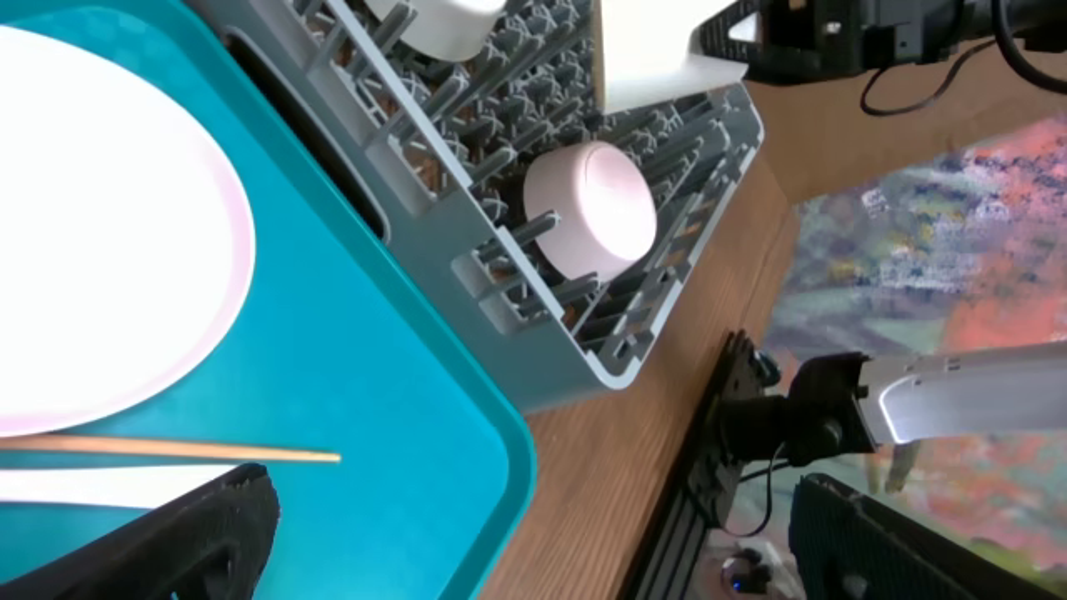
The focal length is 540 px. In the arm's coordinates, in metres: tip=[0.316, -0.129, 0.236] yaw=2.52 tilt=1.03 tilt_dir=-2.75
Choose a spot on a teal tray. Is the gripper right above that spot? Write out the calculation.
Teal tray: pixel (342, 374)
Spot straight below the gripper: (211, 496)
Gap right in the picture ≈ 0.059 m
Gap up in the picture ≈ 0.072 m
Picture right, in the arm's axes = (cos(yaw), sin(yaw)) = (cos(2.52), sin(2.52)) = (-0.813, 0.582)
Picture up, in the arm's axes = (-sin(yaw), cos(yaw)) = (-0.582, -0.813)
Move = gap right × picture right + gap up × picture up = 0.059 × (-0.813, 0.582) + 0.072 × (-0.582, -0.813) = (-0.090, -0.024) m
New position = tip + move = (0.316, -0.129) + (-0.090, -0.024) = (0.226, -0.153) m
Distance to move = √((-0.090)² + (-0.024)²) = 0.093 m
Lined up (within 0.02 m)? 0.093 ≥ 0.02, so no
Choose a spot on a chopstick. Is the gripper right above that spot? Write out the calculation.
Chopstick: pixel (50, 442)
Spot straight below the gripper: (211, 496)
Gap right in the picture ≈ -0.067 m
Gap up in the picture ≈ 0.022 m
Picture right, in the arm's axes = (cos(yaw), sin(yaw)) = (cos(2.52), sin(2.52)) = (-0.813, 0.582)
Picture up, in the arm's axes = (-sin(yaw), cos(yaw)) = (-0.582, -0.813)
Move = gap right × picture right + gap up × picture up = -0.067 × (-0.813, 0.582) + 0.022 × (-0.582, -0.813) = (0.042, -0.057) m
New position = tip + move = (0.316, -0.129) + (0.042, -0.057) = (0.358, -0.186) m
Distance to move = √(0.042² + (-0.057)²) = 0.071 m
Lined up (within 0.02 m)? 0.071 ≥ 0.02, so no
